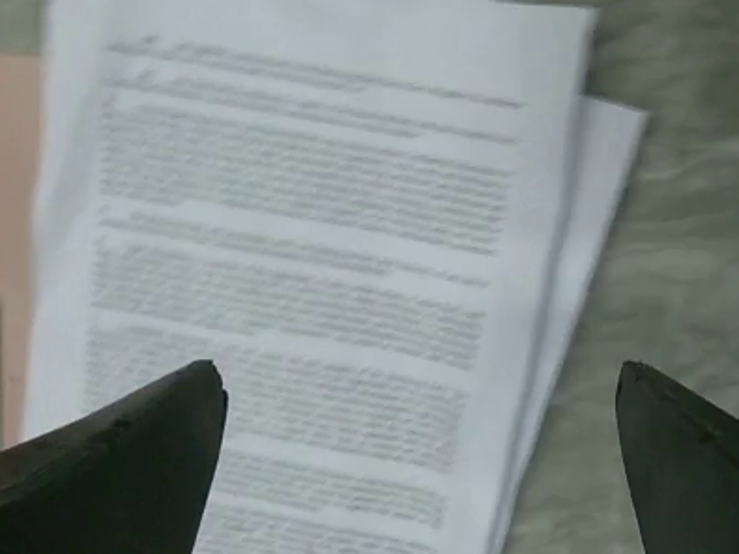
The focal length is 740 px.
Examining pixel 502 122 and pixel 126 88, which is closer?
pixel 502 122

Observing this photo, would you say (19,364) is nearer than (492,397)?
No

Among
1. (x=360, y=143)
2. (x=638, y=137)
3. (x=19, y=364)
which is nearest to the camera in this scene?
(x=638, y=137)

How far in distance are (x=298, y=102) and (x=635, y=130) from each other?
0.428ft

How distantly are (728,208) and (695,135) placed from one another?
0.102 feet

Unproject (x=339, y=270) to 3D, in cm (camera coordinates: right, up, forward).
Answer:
(-1.2, 0.3, 30.4)

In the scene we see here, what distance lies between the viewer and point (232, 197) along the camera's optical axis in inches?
12.01

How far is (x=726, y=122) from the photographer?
265 millimetres

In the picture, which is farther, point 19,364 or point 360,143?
point 19,364

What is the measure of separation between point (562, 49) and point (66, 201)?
21.0cm

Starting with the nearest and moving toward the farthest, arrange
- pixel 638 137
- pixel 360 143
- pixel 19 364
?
pixel 638 137 < pixel 360 143 < pixel 19 364

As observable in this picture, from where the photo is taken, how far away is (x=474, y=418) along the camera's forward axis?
0.303 meters

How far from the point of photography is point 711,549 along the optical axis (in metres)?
0.092

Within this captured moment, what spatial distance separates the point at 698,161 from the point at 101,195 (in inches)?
9.42

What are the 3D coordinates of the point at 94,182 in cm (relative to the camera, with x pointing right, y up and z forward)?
(-11.2, 3.9, 31.5)

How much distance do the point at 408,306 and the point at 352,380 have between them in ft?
0.133

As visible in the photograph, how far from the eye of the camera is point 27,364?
33.6 centimetres

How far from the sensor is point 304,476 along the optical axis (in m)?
0.322

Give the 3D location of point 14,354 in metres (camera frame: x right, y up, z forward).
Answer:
(-0.155, -0.034, 0.337)

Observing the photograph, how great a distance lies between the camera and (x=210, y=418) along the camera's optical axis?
147mm

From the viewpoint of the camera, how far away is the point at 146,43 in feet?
0.985

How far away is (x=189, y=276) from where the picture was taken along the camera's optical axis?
315mm

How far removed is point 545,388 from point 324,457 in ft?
0.325
